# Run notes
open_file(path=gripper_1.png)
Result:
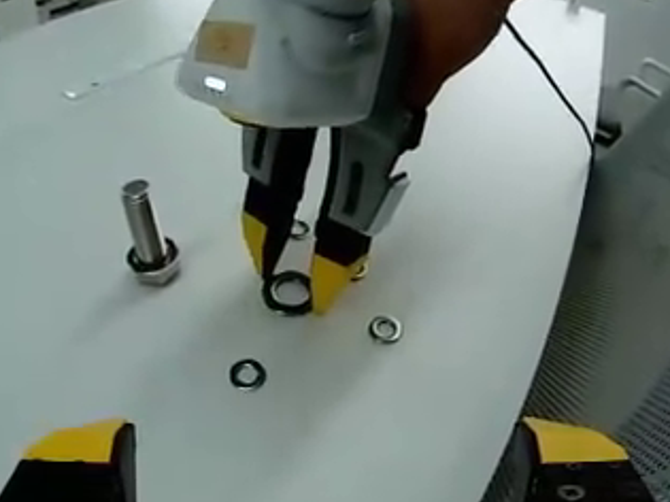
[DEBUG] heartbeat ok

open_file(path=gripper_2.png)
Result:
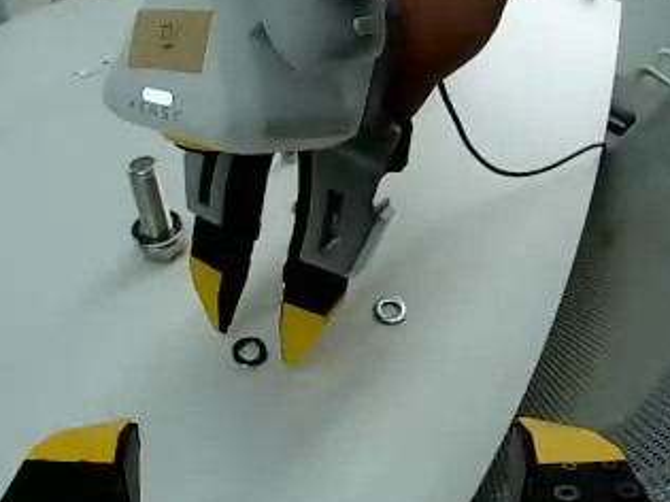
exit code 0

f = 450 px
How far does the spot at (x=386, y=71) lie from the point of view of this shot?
14.5 centimetres

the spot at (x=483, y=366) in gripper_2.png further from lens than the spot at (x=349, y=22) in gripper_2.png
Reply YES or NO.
YES

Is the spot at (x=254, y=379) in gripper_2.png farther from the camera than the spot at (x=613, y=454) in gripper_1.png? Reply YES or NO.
YES

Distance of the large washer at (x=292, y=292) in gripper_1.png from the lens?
28.0 centimetres

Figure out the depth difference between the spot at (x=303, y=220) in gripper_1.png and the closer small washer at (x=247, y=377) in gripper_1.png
10.2 centimetres

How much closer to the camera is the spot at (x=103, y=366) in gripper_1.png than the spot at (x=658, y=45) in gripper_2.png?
146.1 centimetres

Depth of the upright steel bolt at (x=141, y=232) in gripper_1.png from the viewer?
24.9 centimetres

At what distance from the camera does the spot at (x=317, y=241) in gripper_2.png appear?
18.0 centimetres

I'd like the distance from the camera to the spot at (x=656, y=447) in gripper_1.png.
16.5 centimetres

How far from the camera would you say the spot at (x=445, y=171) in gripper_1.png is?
40.0 centimetres

